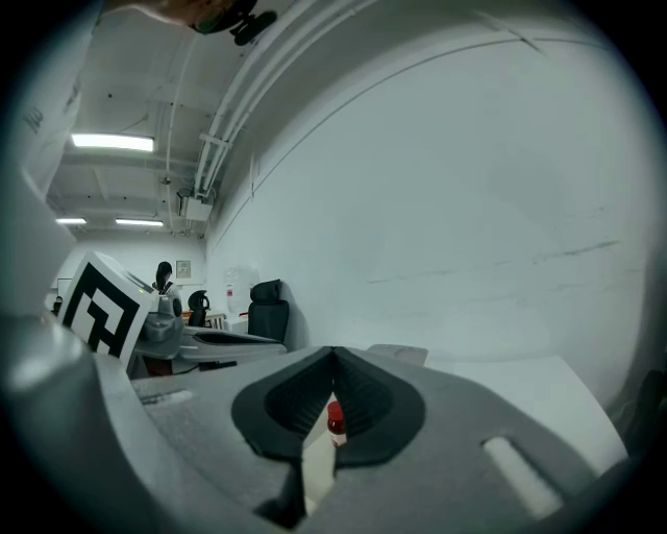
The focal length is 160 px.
| shallower of the point at (446, 171) and the point at (319, 228) | the point at (446, 171) |
| lens-to-point at (454, 148) distance | 403 millimetres |
| depth to the point at (252, 168) | 1568 millimetres |
